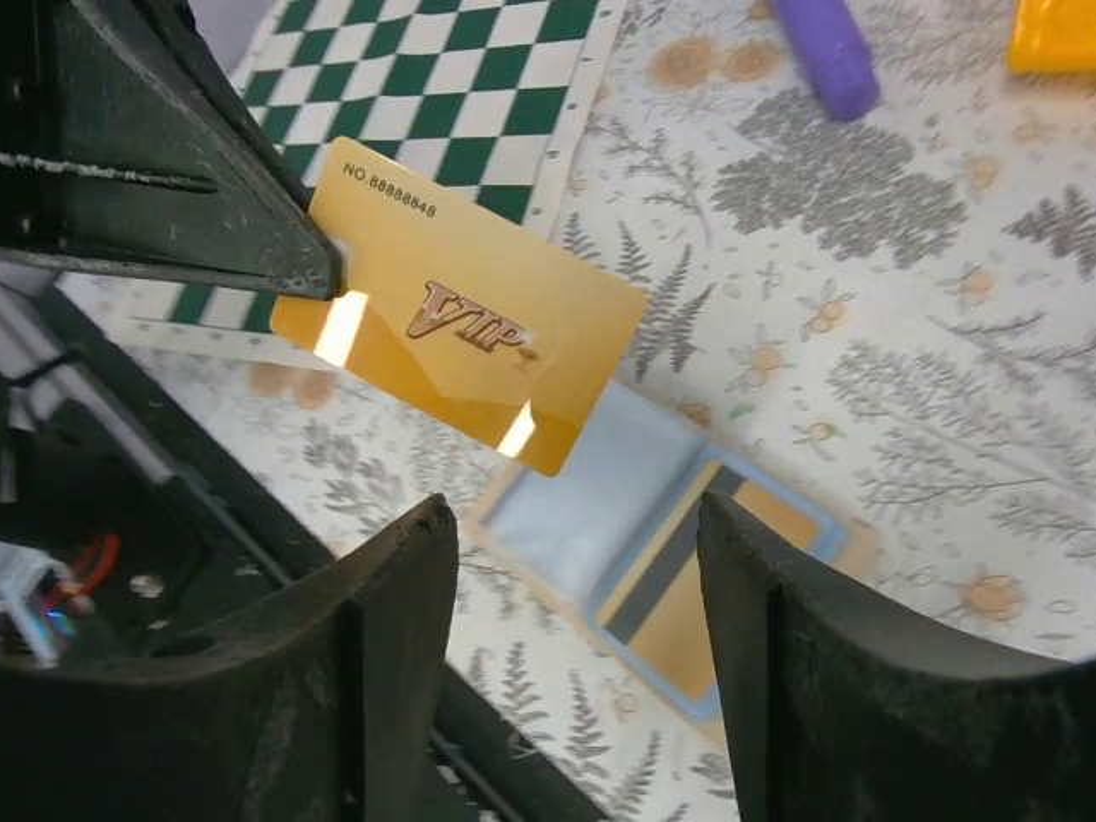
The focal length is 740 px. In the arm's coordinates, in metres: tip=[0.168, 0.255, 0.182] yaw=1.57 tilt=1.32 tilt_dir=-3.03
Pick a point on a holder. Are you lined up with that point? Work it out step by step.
Holder: at (672, 555)
Going straight down, the gripper lands at: (749, 629)
Gap right in the image ≈ -0.027 m
Gap up in the image ≈ 0.030 m
Image right, in the arm's axes = (cos(yaw), sin(yaw)) = (cos(1.57), sin(1.57)) = (0.001, 1.000)
Image up, in the arm's axes = (-sin(yaw), cos(yaw)) = (-1.000, 0.001)
Move = gap right * image right + gap up * image up = -0.027 * (0.001, 1.000) + 0.030 * (-1.000, 0.001) = (-0.030, -0.027) m
Target = tip + move = (0.168, 0.255) + (-0.030, -0.027) = (0.138, 0.228) m
Length of the move = sqrt((-0.030)^2 + (-0.027)^2) = 0.040 m
Lined up (within 0.02 m)? 0.040 >= 0.02, so no
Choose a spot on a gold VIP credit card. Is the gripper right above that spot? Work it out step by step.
Gold VIP credit card: at (463, 319)
Going straight down, the gripper lands at: (749, 629)
Gap right in the image ≈ -0.030 m
Gap up in the image ≈ 0.051 m
Image right, in the arm's axes = (cos(yaw), sin(yaw)) = (cos(1.57), sin(1.57)) = (0.001, 1.000)
Image up, in the arm's axes = (-sin(yaw), cos(yaw)) = (-1.000, 0.001)
Move = gap right * image right + gap up * image up = -0.030 * (0.001, 1.000) + 0.051 * (-1.000, 0.001) = (-0.051, -0.030) m
Target = tip + move = (0.168, 0.255) + (-0.051, -0.030) = (0.117, 0.225) m
Length of the move = sqrt((-0.051)^2 + (-0.030)^2) = 0.059 m
Lined up (within 0.02 m)? 0.059 >= 0.02, so no
